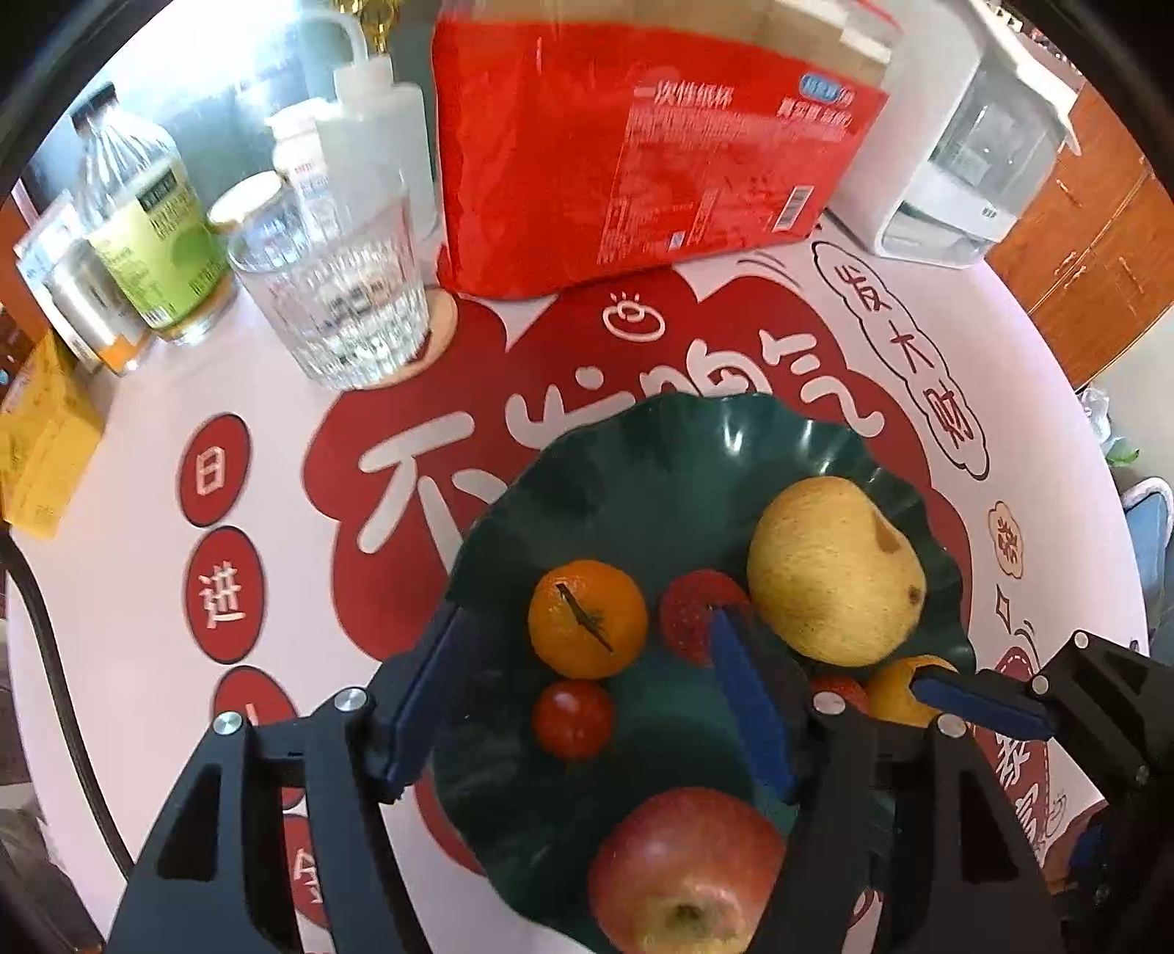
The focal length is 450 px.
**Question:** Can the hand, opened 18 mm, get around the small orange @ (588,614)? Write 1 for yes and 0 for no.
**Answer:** 0

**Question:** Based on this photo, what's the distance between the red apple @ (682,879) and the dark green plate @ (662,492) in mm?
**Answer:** 137 mm

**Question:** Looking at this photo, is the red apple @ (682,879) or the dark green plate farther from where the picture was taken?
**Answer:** the dark green plate

